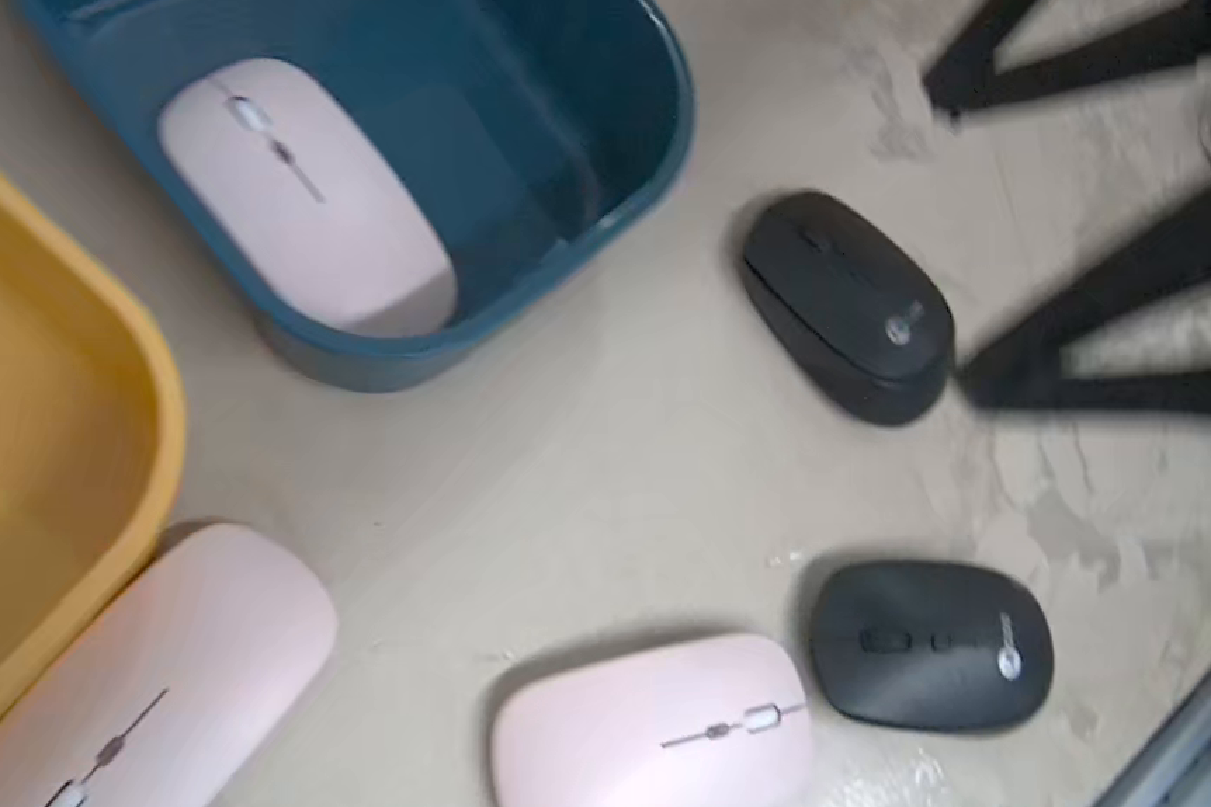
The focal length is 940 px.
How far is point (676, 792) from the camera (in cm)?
31.1
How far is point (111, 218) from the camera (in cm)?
30.9
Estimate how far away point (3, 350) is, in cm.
29.0
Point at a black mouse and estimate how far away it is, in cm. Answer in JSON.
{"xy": [846, 298], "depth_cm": 35.4}
